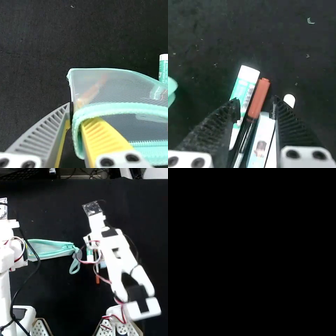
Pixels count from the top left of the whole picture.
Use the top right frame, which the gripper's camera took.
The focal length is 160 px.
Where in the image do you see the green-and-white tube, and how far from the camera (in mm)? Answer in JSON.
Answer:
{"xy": [245, 85], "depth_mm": 153}

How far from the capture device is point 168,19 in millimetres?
161

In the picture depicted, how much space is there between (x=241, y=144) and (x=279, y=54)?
0.102m

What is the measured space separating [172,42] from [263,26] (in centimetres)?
9.4

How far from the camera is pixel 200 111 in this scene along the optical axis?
17.0 centimetres

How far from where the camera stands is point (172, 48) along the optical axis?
164 millimetres

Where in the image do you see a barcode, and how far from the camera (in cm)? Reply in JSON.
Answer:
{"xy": [247, 96], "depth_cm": 15.5}

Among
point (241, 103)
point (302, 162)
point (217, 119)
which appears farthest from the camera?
point (241, 103)

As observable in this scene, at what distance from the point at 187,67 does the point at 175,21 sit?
4.8 centimetres

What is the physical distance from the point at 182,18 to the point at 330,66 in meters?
0.162

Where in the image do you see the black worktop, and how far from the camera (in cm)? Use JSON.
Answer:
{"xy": [301, 42], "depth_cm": 16.6}

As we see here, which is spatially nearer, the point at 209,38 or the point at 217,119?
the point at 217,119

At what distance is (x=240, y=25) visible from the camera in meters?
0.164

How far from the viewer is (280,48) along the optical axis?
167 mm

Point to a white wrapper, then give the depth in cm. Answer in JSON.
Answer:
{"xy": [260, 140], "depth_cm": 15.8}

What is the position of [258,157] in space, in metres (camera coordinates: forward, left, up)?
(0.158, -0.006, -0.072)

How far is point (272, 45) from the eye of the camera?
0.166m

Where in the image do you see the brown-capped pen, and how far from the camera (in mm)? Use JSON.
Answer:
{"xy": [258, 96], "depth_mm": 161}

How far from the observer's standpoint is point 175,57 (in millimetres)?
165

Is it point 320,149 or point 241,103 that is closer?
point 320,149

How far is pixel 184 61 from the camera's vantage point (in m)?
0.165

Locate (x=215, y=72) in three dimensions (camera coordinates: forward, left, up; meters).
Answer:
(0.167, 0.038, 0.012)
